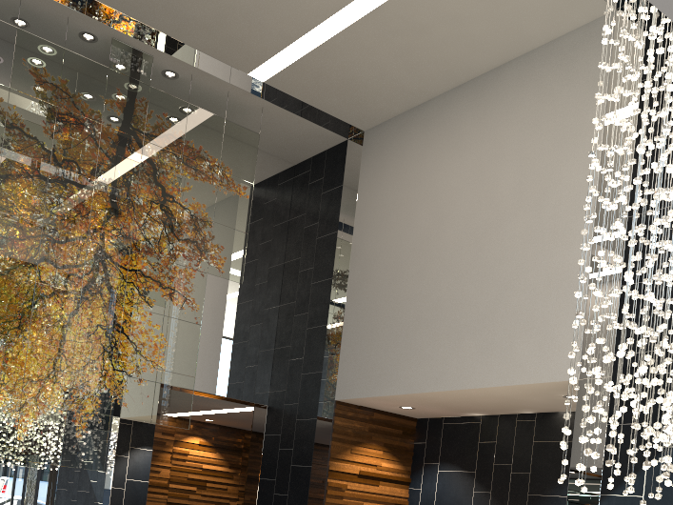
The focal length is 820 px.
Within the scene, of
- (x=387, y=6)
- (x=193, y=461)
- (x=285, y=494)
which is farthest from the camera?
(x=193, y=461)

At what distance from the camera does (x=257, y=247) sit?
35.1ft

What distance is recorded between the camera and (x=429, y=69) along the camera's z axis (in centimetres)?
897

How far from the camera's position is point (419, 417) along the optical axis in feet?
32.7

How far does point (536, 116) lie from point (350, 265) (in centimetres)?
262

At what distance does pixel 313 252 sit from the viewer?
1046cm

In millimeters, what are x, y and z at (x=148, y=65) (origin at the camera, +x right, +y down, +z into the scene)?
(-1923, -1834, 9145)

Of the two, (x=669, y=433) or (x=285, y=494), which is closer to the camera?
(x=669, y=433)

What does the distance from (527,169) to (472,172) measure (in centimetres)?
69

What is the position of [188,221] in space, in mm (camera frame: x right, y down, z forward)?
(-1564, -316, 9072)

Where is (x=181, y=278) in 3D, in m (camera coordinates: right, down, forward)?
(-1.63, 0.26, 8.87)

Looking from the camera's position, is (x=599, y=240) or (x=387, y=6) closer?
(x=599, y=240)

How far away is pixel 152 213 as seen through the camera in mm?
8814

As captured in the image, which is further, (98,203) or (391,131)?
(391,131)

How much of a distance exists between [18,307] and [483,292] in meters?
4.36

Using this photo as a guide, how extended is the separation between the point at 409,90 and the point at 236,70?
71.0 inches

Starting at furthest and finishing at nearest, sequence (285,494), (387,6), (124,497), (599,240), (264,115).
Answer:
1. (264,115)
2. (285,494)
3. (124,497)
4. (387,6)
5. (599,240)

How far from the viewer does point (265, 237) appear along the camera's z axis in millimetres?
10805

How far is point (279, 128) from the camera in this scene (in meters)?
10.4

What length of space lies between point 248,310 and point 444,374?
3.21 meters

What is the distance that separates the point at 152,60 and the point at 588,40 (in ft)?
13.8

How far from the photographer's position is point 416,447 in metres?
9.88

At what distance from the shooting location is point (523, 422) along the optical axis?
8.77 m
